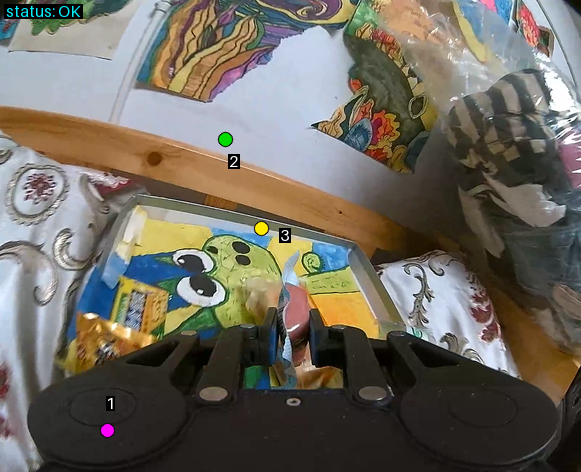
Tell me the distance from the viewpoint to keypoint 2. I'd estimate 383 millimetres.
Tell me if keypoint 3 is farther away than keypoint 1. yes
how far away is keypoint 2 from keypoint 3 approx 150 millimetres
